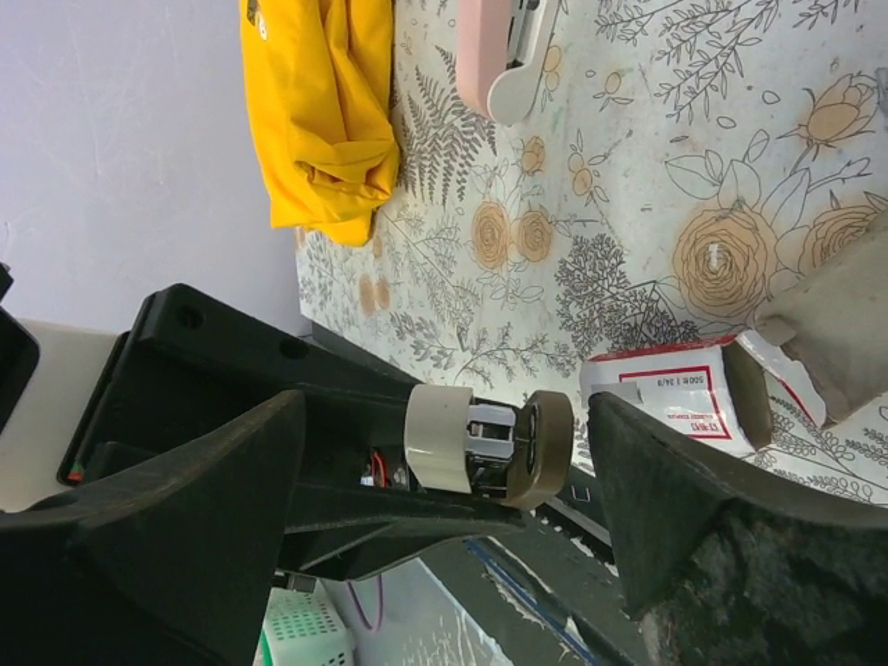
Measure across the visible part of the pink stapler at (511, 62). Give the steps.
Actual size: about 4.1 cm
Opposite edges: (457, 62), (543, 62)
Size in the image = 543 - 457 = 86 px
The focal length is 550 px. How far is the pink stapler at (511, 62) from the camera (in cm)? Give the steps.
Distance from the camera = focal length * actual size / size in the image = 550 * 4.1 / 86 = 26.2 cm
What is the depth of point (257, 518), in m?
0.12
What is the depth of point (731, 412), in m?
0.17
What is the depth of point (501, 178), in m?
0.30
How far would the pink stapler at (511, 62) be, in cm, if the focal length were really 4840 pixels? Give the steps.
Distance from the camera = focal length * actual size / size in the image = 4840 * 4.1 / 86 = 230.7 cm
